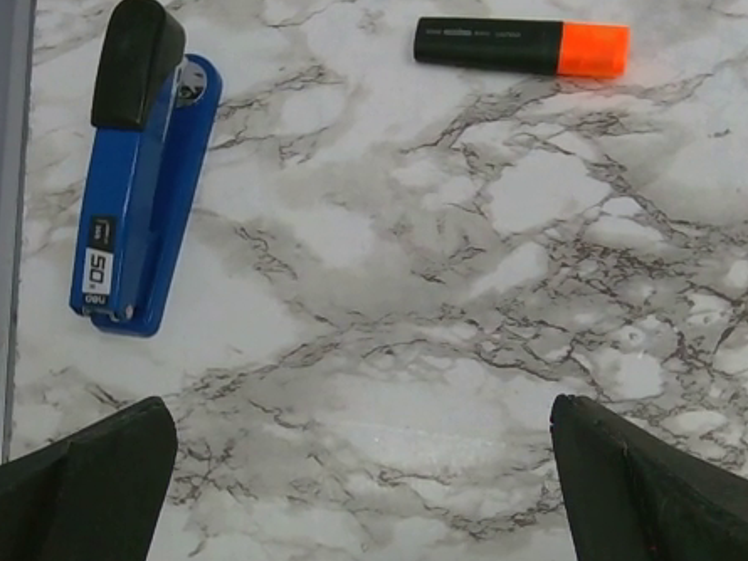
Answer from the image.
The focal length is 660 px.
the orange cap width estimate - 3.2 cm
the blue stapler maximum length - 14.8 cm
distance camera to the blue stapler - 29.5 cm
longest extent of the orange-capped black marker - 10.4 cm
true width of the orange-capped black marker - 2.4 cm
